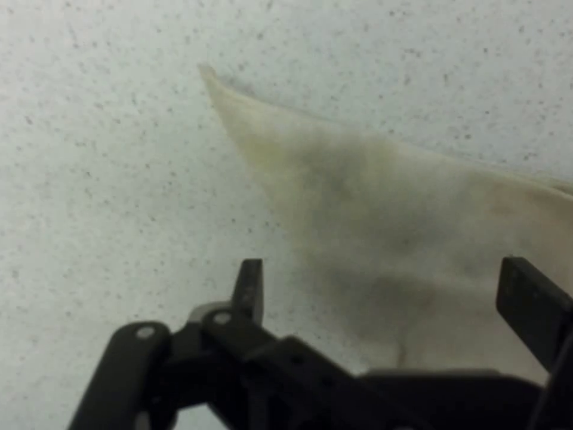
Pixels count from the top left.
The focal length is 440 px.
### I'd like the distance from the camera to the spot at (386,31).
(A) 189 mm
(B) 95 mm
(A) 189 mm

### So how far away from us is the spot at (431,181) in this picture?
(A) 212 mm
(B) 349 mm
(A) 212 mm

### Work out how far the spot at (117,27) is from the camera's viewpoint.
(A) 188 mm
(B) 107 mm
(A) 188 mm

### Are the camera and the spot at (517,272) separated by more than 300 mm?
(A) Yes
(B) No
(B) No

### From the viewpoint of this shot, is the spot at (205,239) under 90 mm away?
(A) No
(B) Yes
(A) No

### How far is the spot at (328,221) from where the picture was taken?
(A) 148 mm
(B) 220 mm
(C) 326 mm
(B) 220 mm

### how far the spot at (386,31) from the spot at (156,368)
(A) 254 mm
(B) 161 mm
(B) 161 mm

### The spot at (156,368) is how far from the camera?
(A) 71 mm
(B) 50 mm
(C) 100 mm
(C) 100 mm

